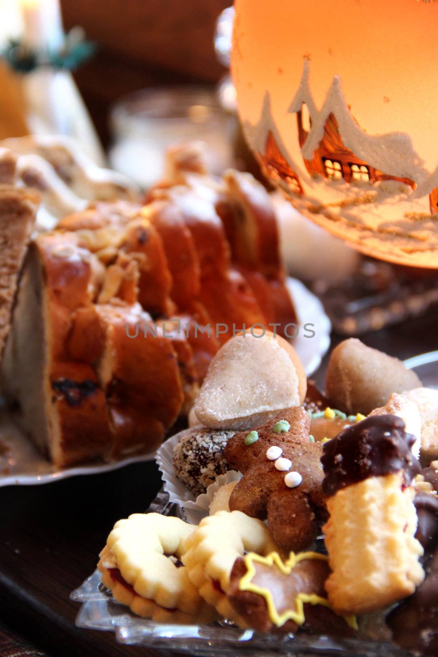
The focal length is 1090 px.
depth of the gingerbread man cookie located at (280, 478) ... 0.313m
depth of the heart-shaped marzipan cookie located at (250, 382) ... 0.345m
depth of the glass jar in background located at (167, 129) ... 0.751m
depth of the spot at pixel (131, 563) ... 0.301m
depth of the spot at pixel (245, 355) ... 0.350m
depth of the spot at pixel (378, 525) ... 0.284m
